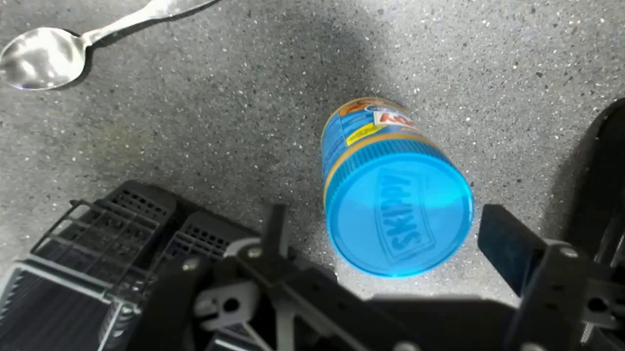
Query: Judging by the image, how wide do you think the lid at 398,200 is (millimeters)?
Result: About 70 mm.
